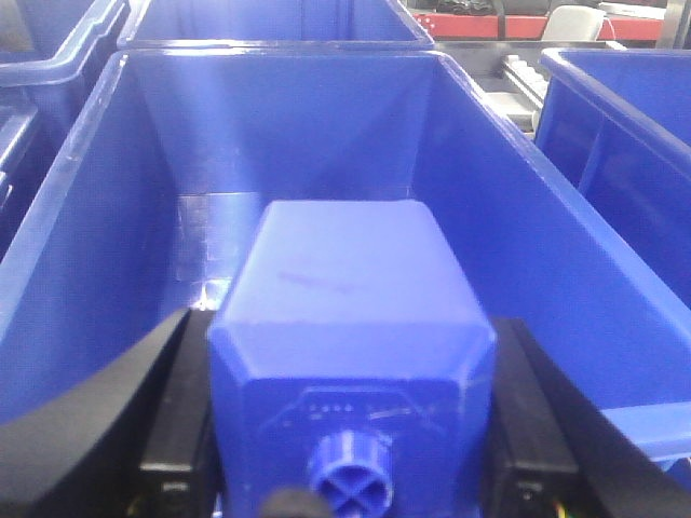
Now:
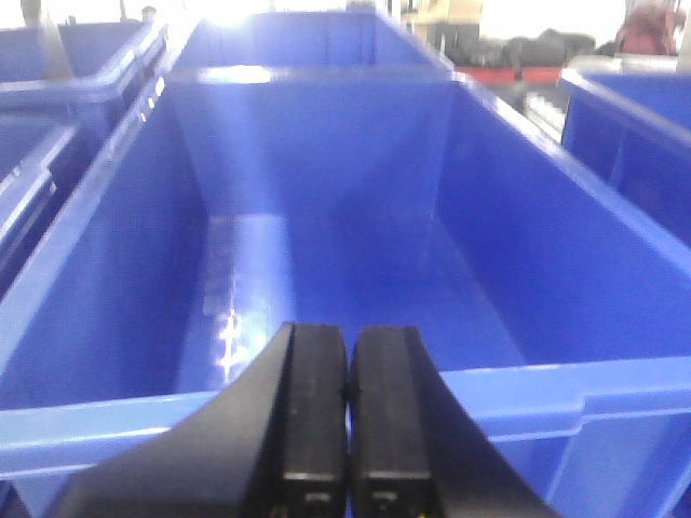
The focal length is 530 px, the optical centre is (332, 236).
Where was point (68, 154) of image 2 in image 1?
[26, 147]
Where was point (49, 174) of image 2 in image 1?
[4, 175]
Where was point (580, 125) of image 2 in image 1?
[560, 104]
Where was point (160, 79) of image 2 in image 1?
[122, 57]
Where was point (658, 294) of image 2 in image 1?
[624, 315]
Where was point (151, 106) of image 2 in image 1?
[113, 90]
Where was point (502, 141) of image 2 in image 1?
[480, 131]
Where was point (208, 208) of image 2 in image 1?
[179, 187]
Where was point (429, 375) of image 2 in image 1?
on the gripper
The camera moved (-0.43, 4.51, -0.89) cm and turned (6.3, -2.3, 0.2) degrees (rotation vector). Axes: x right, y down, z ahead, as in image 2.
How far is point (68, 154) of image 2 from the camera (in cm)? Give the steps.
In image 1: (26, 147)
Lens distortion: small
Corrected for the turn = (26, 147) rotated by (-6.3, 2.3, -0.2) degrees = (57, 208)
Disparity in y = 208 - 154 = 54 px
Pixels from centre = 208 - 236 = -28 px
Depth = (focal length * move down - pixels from centre * move ahead) / disparity = (530 * 4.51 - (-28) * (-0.89)) / 54 = (2390.3 - 24.92) / 54 = 2365.38 / 54 = 43.8 cm
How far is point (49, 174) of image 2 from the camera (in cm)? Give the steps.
In image 1: (4, 175)
Lens distortion: small
Corrected for the turn = (4, 175) rotated by (-6.3, 2.3, -0.2) degrees = (35, 235)
Disparity in y = 235 - 174 = 61 px
Pixels from centre = 235 - 236 = -1 px
Depth = (focal length * move down - pixels from centre * move ahead) / disparity = (530 * 4.51 - (-1) * (-0.89)) / 61 = (2390.3 - 0.89) / 61 = 2389.41 / 61 = 39.2 cm
